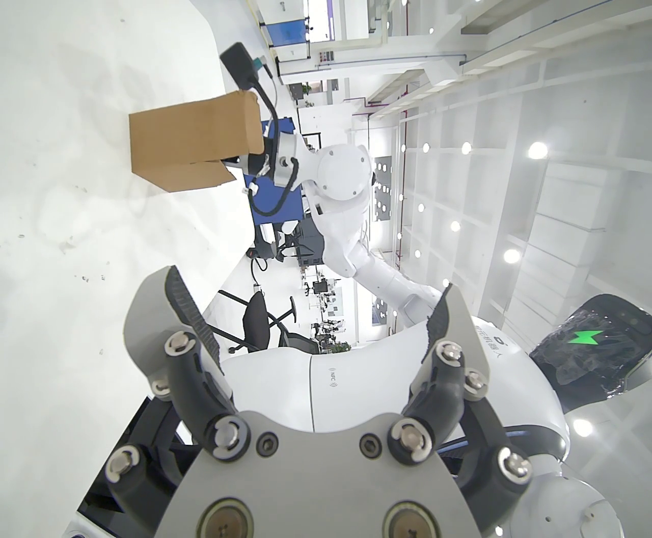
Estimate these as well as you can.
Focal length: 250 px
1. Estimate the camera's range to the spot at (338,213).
Roughly 39.4 centimetres.
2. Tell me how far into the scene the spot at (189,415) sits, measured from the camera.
Roughly 6.6 centimetres.
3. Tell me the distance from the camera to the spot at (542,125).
Roughly 320.1 centimetres.
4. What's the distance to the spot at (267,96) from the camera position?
Roughly 31.5 centimetres.
